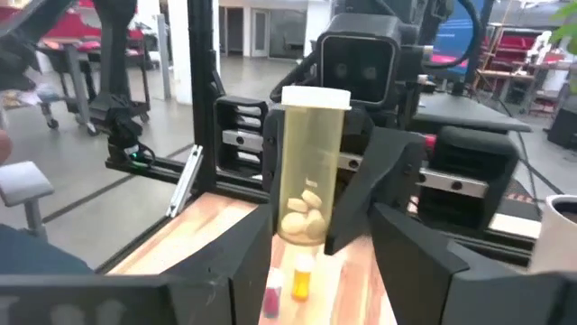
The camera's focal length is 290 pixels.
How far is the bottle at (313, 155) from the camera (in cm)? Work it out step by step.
True span ≈ 6.3 cm
Edges: (310, 246), (316, 87)
Span in pixels = √((316 - 310)² + (246 - 87)²) = 159 px
Depth = focal length × true span / span in pixels = 290 × 6.3 / 159 = 11.5 cm
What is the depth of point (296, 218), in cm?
11.8
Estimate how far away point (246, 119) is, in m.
0.217
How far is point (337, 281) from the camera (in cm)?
44.4
